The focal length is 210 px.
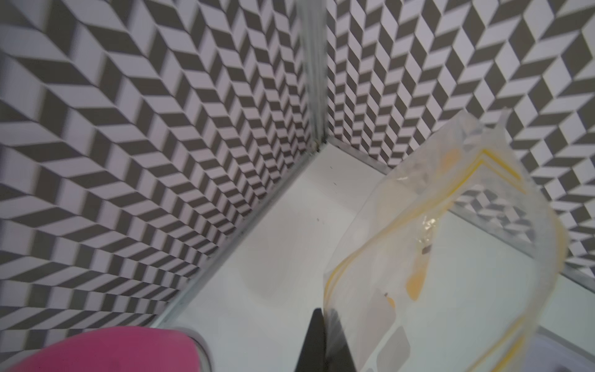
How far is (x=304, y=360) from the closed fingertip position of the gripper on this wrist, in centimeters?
3.0

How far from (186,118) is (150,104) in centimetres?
4.1

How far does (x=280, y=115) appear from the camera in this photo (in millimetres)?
385

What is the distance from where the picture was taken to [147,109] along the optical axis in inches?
8.47

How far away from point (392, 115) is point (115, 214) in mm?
425

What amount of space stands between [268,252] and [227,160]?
17.5 centimetres

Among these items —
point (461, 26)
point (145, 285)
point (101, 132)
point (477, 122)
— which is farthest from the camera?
point (145, 285)

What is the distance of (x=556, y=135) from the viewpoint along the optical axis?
0.829 ft

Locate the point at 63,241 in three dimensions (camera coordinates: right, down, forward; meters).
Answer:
(-0.256, 0.045, 0.216)

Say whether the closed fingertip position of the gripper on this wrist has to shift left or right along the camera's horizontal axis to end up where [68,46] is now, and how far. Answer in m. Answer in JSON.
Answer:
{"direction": "left", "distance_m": 0.180}

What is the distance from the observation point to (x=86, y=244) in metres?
0.235

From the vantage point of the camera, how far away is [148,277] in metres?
0.325

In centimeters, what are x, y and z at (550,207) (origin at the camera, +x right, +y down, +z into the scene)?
(37.3, 1.7, 32.3)

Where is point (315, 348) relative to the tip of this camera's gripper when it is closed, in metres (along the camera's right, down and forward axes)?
(0.002, -0.003, -0.026)

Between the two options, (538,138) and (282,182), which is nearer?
(538,138)

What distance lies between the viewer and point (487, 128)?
0.292 meters

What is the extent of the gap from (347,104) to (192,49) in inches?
11.15

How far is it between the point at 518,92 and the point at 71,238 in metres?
0.524

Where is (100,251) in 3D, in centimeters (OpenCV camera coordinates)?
(-25.3, 6.4, 25.2)

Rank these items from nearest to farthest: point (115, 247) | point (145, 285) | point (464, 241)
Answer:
point (115, 247), point (145, 285), point (464, 241)

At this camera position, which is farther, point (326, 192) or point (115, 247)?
point (326, 192)

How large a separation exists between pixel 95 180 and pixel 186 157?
0.091m

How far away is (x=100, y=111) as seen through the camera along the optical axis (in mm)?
187

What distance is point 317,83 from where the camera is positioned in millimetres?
401

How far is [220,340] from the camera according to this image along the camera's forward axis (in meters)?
0.332

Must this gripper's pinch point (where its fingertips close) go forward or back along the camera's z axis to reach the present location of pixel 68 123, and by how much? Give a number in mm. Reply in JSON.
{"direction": "forward", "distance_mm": 80}

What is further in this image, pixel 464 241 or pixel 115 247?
pixel 464 241
